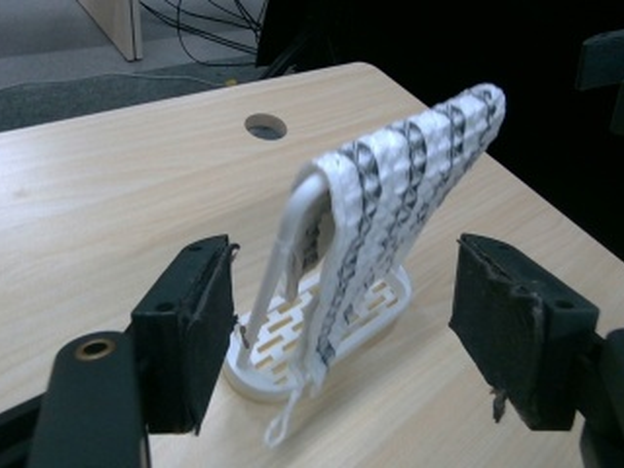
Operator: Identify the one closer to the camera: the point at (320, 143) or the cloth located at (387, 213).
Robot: cloth located at (387, 213)
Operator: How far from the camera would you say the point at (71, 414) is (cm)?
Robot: 5.3
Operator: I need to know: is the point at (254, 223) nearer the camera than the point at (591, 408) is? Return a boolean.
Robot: False
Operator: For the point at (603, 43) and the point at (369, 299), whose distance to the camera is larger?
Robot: point at (369, 299)
